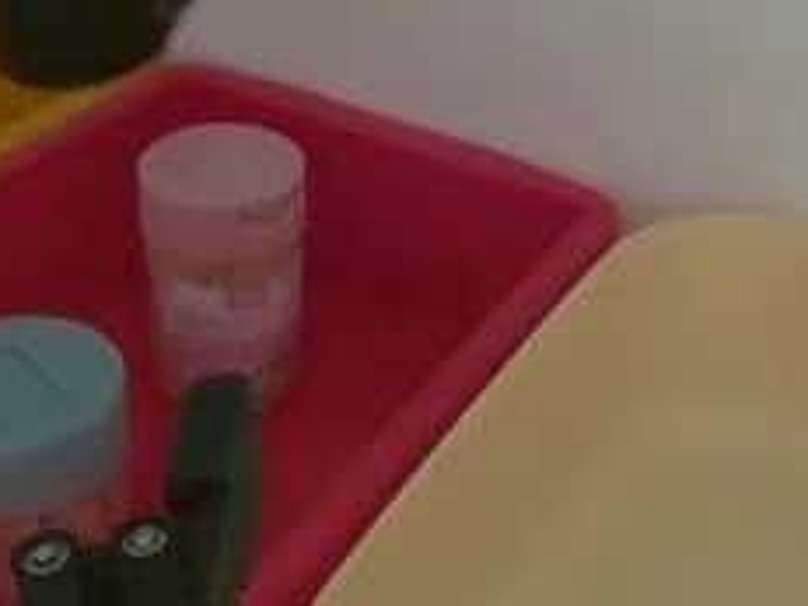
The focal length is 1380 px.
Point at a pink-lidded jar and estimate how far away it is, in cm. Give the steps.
Position in the image: (218, 187)
Opposite edges: (148, 264), (302, 264)
Span in the image = 302 − 148 = 154 px
True span ≈ 4.6 cm
Depth = focal length × true span ÷ span in the image = 1380 × 4.6 ÷ 154 = 41.2 cm
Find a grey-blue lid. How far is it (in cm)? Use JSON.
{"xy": [15, 404], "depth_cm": 31.2}
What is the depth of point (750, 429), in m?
0.442
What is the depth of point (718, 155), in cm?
43.6
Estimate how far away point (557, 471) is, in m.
0.391
